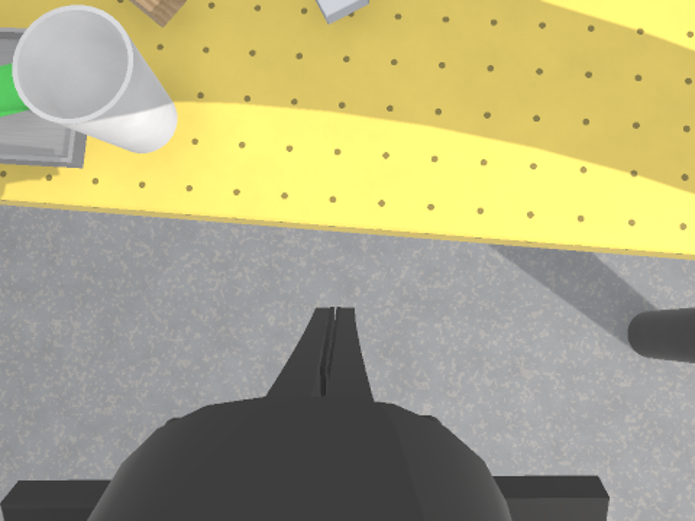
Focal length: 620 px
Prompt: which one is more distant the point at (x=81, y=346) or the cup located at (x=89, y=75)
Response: The point at (x=81, y=346), I'd say.

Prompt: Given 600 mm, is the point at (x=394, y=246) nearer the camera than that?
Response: No.

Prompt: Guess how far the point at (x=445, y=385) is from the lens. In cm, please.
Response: It's roughly 118.7 cm from the lens.

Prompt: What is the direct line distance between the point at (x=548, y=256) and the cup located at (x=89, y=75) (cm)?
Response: approx 96.2 cm

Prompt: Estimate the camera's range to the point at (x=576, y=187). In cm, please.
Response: Depth: 42.3 cm.

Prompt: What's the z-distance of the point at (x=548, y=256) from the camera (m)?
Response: The camera is 1.195 m from the point at (x=548, y=256).

